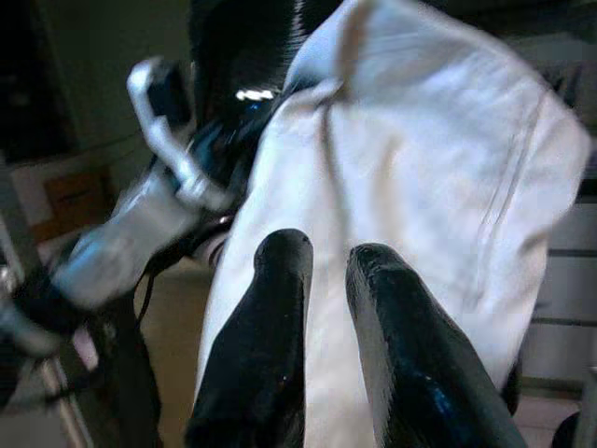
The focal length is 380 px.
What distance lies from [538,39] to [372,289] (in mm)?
1133

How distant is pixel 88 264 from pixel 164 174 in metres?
0.09

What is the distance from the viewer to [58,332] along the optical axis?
28.8cm

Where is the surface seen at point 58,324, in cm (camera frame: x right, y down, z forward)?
(-18.2, 8.0, 28.4)

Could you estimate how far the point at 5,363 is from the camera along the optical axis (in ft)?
0.90

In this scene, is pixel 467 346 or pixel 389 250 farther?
pixel 389 250

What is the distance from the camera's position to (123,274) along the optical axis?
0.951 ft

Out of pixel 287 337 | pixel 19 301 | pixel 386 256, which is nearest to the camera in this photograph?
pixel 287 337

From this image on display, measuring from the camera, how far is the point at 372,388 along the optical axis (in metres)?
0.07

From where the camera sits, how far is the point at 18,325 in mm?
273

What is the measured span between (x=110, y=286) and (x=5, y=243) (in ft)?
0.92

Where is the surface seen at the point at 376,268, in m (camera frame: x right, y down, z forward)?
(0.017, 0.010, 0.081)

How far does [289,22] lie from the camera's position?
0.66 m

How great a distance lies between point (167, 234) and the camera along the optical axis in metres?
0.29

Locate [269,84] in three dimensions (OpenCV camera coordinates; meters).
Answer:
(-0.050, -0.252, 0.692)

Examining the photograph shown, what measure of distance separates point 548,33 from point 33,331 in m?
1.18

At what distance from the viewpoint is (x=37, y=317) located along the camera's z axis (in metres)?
0.28

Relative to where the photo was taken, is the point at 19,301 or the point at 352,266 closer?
the point at 352,266

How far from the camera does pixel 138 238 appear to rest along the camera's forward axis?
286 millimetres

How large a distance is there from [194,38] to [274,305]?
0.77 meters

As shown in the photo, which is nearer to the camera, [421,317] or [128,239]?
[421,317]

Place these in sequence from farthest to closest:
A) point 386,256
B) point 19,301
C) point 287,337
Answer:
point 19,301 > point 386,256 > point 287,337

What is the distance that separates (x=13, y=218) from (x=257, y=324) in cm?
53.8
